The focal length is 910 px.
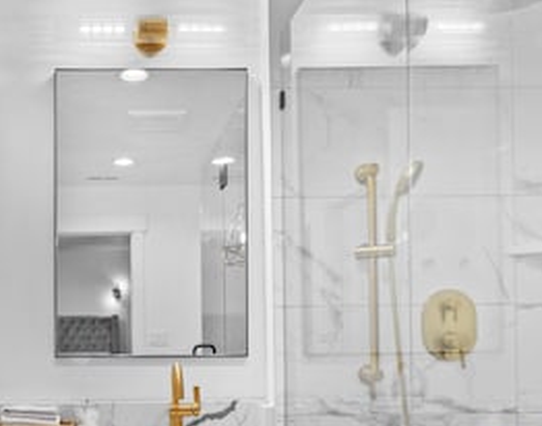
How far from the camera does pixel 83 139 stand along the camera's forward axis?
9.57 feet

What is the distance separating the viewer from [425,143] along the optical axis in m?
1.69

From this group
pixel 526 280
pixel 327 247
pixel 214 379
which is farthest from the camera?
pixel 214 379

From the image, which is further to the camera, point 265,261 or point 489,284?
point 265,261

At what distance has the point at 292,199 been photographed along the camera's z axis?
9.05ft

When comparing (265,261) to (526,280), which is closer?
(526,280)

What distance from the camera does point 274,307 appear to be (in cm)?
288

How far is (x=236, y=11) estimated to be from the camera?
3.04m

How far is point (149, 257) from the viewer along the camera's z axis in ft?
9.39

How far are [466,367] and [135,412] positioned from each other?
153 centimetres

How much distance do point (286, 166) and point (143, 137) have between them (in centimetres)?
47

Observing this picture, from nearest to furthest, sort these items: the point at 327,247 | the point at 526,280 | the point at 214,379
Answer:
the point at 526,280
the point at 327,247
the point at 214,379

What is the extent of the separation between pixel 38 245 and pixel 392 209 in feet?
4.66

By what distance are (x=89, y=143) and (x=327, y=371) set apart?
44.1 inches

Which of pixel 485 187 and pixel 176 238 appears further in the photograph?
pixel 176 238

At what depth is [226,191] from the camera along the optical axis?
2.91m

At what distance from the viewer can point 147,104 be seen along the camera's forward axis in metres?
2.94

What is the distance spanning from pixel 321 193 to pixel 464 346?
967 mm

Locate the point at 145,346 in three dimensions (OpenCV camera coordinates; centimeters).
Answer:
(-40, 42, 284)

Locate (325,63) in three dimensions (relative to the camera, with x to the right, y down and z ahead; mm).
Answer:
(135, -373, 2388)

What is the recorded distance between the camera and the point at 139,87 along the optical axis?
295 centimetres

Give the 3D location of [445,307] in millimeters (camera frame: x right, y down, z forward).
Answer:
(302, 165, 1590)

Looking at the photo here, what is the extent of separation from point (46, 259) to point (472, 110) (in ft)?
5.76
